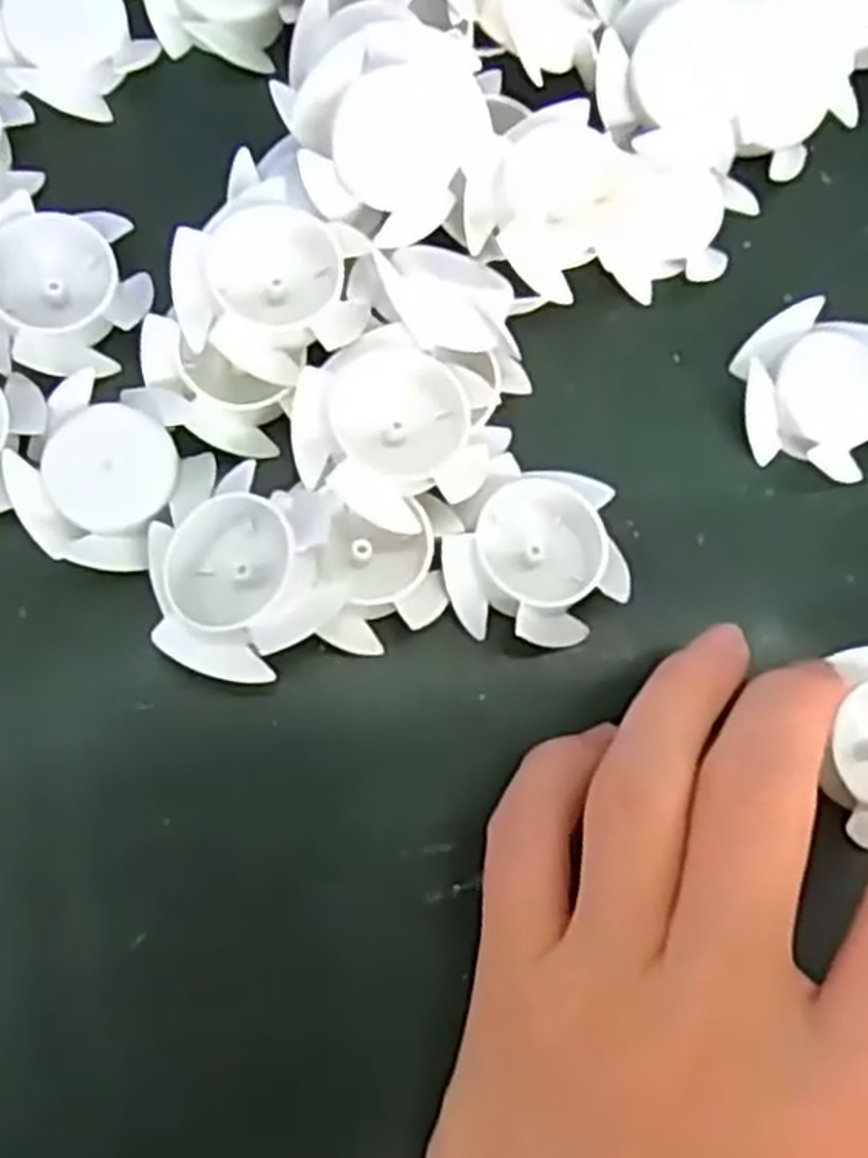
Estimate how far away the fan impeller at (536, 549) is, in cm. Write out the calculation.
Endpoints: (440, 561), (626, 562)
Real size ≈ 4.0 cm
Apparent size = √((626 − 440)² + (562 − 561)²) = 186 px
Focal length ≈ 980 px
Distance = focal length × real size ÷ apparent size = 980 × 4.0 ÷ 186 = 21.1 cm
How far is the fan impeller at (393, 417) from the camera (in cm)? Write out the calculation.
Endpoints: (301, 372), (482, 485)
Real size ≈ 4.4 cm
Apparent size = √((482 − 301)² + (485 − 372)²) = 213 px
Distance = focal length × real size ÷ apparent size = 980 × 4.4 ÷ 213 = 20.2 cm
